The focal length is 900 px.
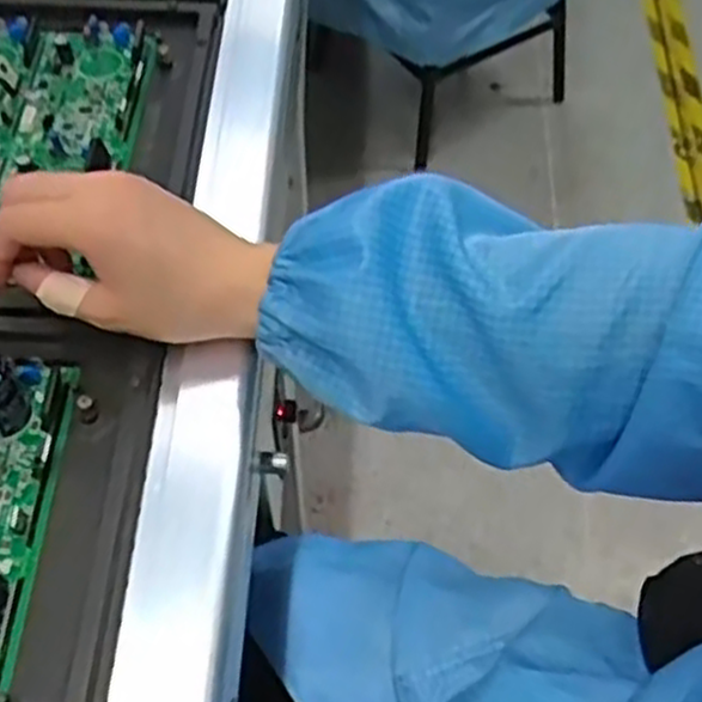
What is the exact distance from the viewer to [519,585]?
61.0 cm

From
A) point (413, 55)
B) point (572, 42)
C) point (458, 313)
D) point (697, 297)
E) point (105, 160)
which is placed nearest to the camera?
point (697, 297)

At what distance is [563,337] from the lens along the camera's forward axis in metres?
0.417

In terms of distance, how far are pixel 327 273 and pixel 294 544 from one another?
10.92 inches

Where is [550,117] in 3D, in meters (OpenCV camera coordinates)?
(0.378, -0.431, 1.750)

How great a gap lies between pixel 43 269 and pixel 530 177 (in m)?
1.313

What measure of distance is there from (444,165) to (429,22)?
29.0cm

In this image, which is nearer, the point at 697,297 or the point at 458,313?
the point at 697,297

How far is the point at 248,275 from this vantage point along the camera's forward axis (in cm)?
45.9

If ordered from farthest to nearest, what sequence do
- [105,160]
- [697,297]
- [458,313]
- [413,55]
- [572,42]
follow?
1. [572,42]
2. [413,55]
3. [105,160]
4. [458,313]
5. [697,297]

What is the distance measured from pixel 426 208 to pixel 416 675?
0.289 m

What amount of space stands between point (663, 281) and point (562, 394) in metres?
0.068

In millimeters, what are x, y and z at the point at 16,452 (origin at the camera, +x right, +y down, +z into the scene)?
(-169, 53, 457)

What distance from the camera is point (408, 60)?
5.030 ft

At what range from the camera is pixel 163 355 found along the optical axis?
47.7 centimetres

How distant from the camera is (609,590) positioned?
1212 mm

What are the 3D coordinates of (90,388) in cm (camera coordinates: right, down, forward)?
(-13.7, 2.1, 48.2)

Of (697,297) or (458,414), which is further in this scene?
(458,414)

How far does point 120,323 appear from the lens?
45.6 centimetres

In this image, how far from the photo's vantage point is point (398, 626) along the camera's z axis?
571mm

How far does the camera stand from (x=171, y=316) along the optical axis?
1.493 ft

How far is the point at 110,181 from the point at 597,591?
0.989 m
